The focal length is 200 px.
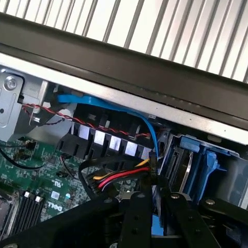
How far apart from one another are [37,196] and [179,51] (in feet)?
1.10

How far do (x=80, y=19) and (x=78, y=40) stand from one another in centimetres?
22.2

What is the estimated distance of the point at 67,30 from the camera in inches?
14.68

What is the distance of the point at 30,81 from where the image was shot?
26.8cm

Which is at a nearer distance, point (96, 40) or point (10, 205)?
point (96, 40)

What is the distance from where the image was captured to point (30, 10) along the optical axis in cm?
38.4

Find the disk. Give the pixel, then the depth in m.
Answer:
[184,173], 0.180 m

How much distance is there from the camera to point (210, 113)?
0.519 ft

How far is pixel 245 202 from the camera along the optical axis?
0.497 feet

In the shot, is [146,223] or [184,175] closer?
[146,223]

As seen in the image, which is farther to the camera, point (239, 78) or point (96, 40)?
point (239, 78)

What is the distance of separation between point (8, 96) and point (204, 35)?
0.31 metres

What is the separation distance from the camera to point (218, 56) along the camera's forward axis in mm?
325

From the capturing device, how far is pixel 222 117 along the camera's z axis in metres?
0.16

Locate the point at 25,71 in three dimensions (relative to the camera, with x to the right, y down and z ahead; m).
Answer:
(-0.090, -0.048, 0.192)

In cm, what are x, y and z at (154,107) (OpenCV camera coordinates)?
(2.6, -1.4, 16.7)

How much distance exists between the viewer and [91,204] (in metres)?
0.10

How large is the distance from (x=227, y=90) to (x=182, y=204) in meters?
0.10
